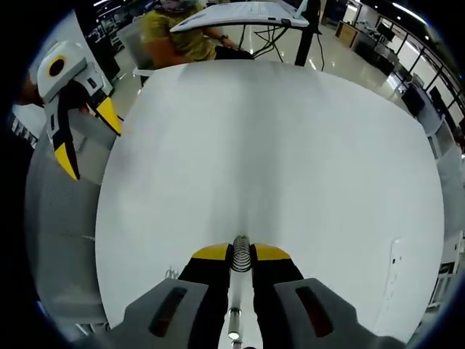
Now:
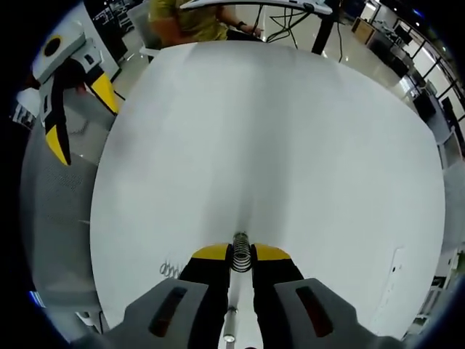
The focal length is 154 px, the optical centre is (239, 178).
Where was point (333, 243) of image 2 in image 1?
[328, 239]
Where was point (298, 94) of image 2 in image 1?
[284, 106]
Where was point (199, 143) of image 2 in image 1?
[196, 158]
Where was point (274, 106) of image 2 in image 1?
[262, 120]
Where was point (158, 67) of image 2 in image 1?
[153, 87]
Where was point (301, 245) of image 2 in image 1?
[297, 244]
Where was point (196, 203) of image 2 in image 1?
[197, 212]
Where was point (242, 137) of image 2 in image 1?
[234, 150]
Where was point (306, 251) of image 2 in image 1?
[303, 249]
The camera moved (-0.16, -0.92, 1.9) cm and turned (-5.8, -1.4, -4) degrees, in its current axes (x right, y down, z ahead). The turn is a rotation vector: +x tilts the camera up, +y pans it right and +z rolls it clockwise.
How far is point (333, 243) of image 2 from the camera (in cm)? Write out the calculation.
Match in image 1: (328, 239)
Lens distortion: too large to triangulate
Depth by eye ~ 16.4 cm
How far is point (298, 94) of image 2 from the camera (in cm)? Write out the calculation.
Match in image 1: (284, 106)
Lens distortion: too large to triangulate
Depth by eye ~ 21.6 cm
